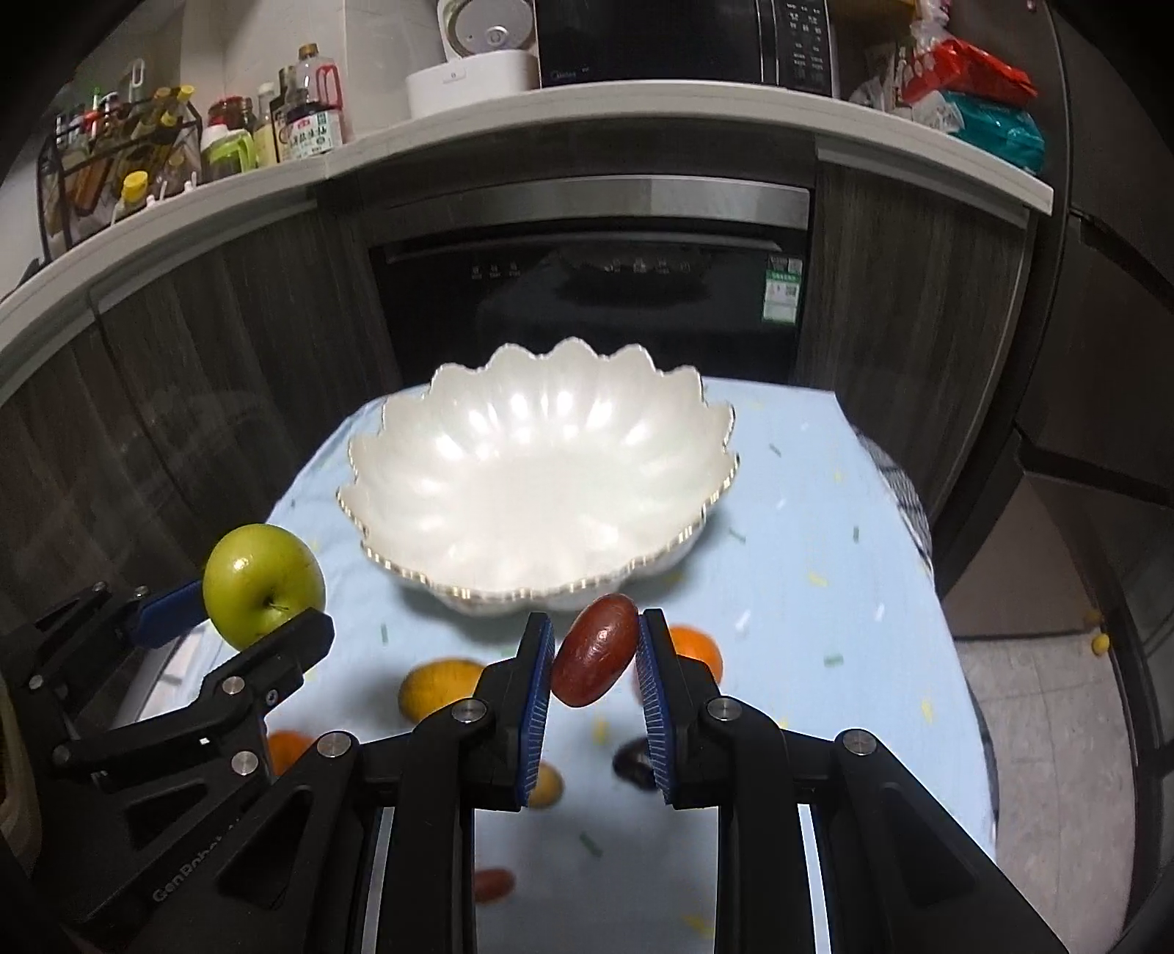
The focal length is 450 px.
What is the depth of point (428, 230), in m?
0.489
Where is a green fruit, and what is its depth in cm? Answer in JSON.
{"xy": [263, 574], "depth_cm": 11.5}
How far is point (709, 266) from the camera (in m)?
0.468
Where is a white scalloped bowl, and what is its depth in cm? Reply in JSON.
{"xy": [540, 481], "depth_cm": 36.1}
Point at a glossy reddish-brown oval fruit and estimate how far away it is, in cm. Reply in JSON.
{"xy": [596, 650], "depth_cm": 10.5}
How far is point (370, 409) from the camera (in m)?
0.472
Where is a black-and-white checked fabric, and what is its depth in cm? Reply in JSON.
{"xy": [899, 481], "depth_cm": 34.1}
